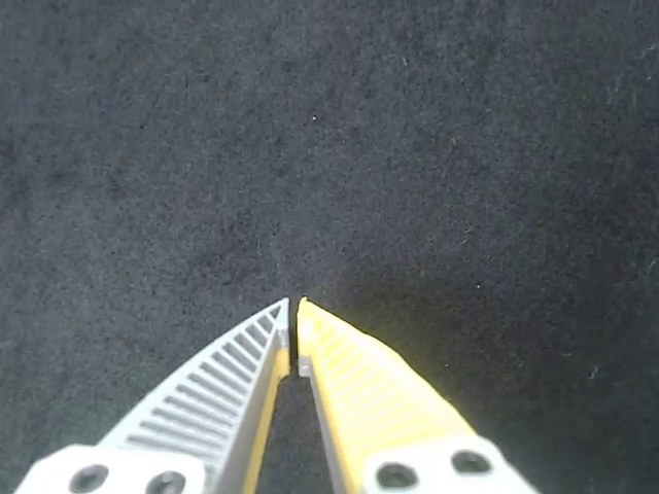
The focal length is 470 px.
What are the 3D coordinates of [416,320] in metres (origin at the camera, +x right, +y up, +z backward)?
(0.032, -0.026, -0.152)

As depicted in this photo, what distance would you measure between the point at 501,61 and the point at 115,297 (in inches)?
5.76

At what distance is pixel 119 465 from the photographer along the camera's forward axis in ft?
0.23

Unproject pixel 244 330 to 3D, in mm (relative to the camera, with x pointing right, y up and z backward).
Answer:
(-18, -22, -115)

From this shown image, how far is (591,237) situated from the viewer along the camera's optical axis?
0.15m

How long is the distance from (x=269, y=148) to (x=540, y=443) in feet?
0.42

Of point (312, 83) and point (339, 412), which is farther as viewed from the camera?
point (312, 83)

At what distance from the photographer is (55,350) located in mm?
155

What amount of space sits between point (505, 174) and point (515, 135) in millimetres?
13

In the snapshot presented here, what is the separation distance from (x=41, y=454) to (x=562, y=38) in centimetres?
21.7

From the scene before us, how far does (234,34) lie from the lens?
152mm

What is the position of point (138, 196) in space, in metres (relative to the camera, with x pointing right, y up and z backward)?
(-0.059, 0.015, -0.153)

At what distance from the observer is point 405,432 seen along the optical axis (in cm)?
8.1

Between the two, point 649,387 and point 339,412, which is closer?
point 339,412

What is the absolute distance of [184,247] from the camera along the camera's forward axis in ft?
0.50

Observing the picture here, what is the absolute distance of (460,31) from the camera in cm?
15.0

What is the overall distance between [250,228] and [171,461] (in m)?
0.09

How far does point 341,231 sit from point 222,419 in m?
0.08

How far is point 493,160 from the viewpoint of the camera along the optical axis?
15.1cm

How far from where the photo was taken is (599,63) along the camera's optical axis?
5.88 inches
